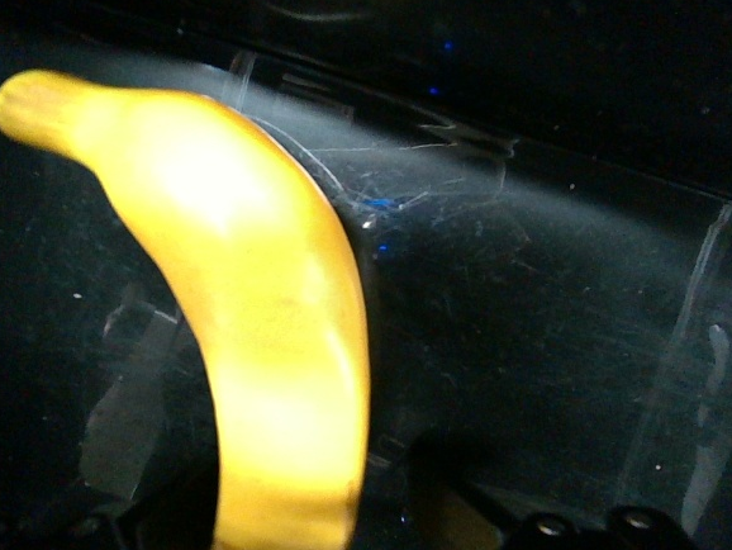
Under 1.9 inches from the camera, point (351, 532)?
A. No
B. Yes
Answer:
A.
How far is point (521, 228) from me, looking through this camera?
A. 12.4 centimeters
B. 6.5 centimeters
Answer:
A.
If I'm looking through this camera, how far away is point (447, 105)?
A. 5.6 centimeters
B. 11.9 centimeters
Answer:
B.
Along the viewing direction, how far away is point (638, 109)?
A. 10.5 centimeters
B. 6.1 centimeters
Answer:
A.
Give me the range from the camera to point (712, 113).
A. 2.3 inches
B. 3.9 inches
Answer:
B.
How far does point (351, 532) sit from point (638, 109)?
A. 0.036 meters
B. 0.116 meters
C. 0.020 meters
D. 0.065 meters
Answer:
B.
